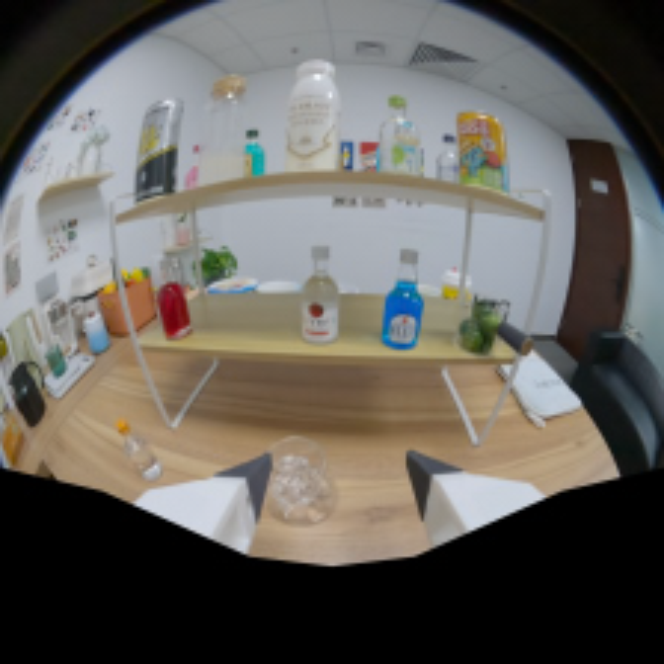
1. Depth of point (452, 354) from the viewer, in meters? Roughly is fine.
Somewhere near 0.25 m.
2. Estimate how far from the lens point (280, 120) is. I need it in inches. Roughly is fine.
I'd estimate 59 in.
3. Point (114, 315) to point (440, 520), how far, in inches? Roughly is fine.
35 in or so.
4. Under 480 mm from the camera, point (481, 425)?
Yes
